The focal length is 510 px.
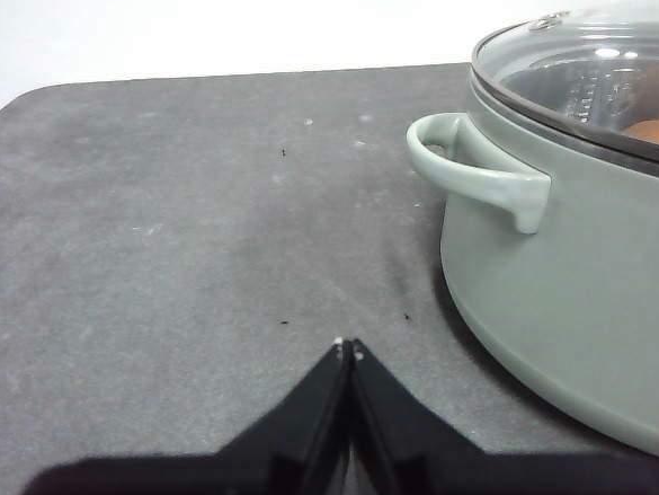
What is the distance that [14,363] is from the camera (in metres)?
0.287

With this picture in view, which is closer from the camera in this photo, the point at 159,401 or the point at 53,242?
the point at 159,401

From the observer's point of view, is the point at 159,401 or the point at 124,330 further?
the point at 124,330

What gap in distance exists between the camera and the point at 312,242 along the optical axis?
373mm

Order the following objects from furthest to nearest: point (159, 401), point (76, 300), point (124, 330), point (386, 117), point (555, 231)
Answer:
point (386, 117), point (76, 300), point (124, 330), point (159, 401), point (555, 231)

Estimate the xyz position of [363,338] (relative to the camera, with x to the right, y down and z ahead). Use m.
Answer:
(0.019, 0.052, 0.291)

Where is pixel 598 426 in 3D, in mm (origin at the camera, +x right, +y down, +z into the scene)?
(113, 76, 212)

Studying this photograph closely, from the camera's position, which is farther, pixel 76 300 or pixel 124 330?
pixel 76 300

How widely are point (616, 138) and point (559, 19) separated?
0.566 ft

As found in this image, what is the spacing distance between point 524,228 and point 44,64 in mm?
734

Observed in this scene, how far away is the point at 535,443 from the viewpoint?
231 mm

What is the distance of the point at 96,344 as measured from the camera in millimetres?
296

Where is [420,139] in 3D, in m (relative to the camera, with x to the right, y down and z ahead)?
(0.039, -0.047, 0.219)

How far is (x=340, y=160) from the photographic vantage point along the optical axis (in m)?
0.489

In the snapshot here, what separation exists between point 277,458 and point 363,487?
5.1cm

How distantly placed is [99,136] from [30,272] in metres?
0.246

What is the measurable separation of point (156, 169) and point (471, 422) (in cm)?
36.9

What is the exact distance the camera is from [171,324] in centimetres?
30.8

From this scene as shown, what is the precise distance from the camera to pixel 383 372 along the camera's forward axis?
10.9 centimetres

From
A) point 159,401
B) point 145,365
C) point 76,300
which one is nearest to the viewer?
point 159,401

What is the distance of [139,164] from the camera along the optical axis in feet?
1.629

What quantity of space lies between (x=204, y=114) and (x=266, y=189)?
21.4cm

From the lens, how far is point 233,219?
15.95 inches
